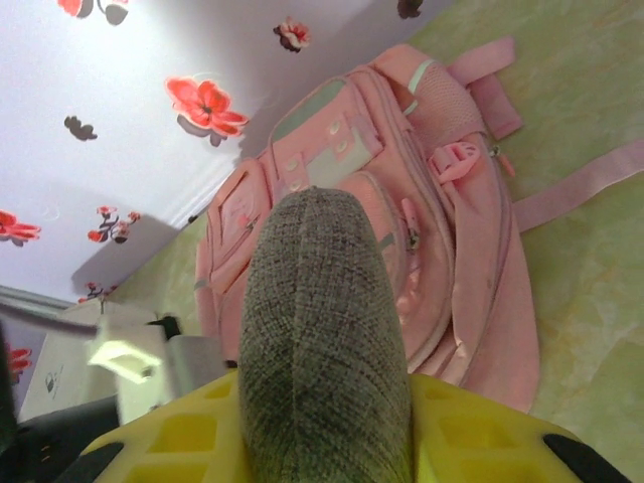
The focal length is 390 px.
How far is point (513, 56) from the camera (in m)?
0.37
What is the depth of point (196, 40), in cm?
46.9
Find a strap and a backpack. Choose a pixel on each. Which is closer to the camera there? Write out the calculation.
Strap: at (622, 163), depth ~ 27.4 cm
Backpack: at (394, 133), depth ~ 33.7 cm
Comparison: 27.4 < 33.7
Closer to the camera: strap
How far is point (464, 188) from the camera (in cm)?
28.3
